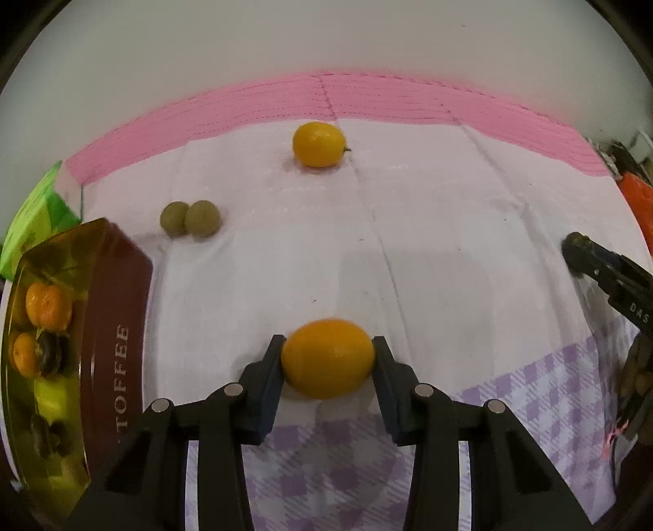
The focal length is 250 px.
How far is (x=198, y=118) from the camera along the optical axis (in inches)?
8.96

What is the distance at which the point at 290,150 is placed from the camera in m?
0.190

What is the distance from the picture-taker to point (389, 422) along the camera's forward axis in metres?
0.073

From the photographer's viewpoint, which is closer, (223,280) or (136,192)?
(223,280)

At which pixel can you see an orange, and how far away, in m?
(327,358), 0.095 m

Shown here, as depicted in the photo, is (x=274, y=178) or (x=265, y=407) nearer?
(x=265, y=407)

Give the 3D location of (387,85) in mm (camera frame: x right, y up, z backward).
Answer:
(79, 257, -260)

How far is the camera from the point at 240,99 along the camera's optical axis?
242mm

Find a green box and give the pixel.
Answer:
(37, 221)

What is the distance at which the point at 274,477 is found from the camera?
9.3 cm

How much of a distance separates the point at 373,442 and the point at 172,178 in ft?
0.809

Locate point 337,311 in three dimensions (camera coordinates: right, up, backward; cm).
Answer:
(0.5, -1.8, -13.3)

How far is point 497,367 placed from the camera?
0.384ft

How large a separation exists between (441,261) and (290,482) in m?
0.153

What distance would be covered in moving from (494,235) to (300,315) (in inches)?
5.95

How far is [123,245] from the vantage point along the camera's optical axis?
11.0cm

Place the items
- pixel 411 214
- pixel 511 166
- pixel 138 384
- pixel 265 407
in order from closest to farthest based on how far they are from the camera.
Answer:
pixel 265 407 → pixel 138 384 → pixel 411 214 → pixel 511 166

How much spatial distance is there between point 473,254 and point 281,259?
4.93 inches

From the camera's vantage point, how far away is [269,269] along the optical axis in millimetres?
143
